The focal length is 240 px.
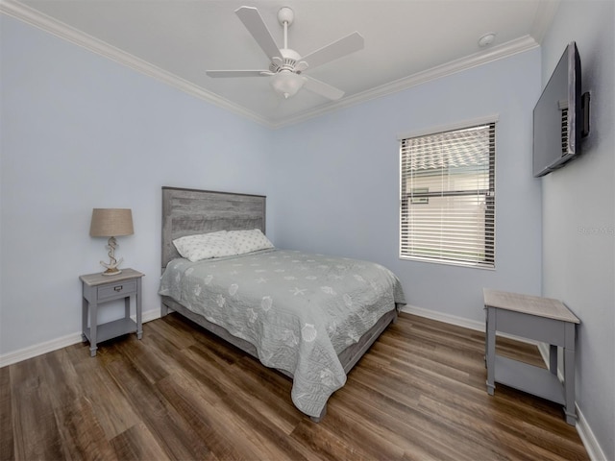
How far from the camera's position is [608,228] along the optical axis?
1.11 meters

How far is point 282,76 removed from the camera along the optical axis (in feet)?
5.72

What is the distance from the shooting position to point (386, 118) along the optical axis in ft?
9.82

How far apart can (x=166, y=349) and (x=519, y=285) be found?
3.29m

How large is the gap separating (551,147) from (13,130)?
3.94m

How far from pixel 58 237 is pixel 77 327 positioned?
0.85m

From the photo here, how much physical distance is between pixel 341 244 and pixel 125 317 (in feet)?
8.66

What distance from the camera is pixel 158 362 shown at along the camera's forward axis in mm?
1934

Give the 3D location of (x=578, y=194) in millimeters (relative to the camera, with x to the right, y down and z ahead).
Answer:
(1589, -211, 1410)

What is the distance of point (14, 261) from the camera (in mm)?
1913

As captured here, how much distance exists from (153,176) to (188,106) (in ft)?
3.34

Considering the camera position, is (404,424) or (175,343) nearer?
(404,424)

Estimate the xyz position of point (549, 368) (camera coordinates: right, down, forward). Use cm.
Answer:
(175, 100, 174)

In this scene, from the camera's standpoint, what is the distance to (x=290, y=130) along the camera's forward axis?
397cm

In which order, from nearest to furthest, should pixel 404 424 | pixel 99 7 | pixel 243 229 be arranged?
pixel 404 424 < pixel 99 7 < pixel 243 229

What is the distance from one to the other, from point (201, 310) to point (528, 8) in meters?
3.63

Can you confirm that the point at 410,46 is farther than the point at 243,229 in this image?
No

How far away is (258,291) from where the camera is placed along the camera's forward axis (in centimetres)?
182

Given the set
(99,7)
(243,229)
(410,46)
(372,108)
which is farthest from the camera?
(243,229)

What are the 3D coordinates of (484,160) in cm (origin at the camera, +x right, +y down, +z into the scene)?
(179, -70, 244)

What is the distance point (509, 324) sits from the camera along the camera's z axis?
154cm

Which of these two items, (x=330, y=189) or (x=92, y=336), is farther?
(x=330, y=189)

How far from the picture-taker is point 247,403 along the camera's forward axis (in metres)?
1.52
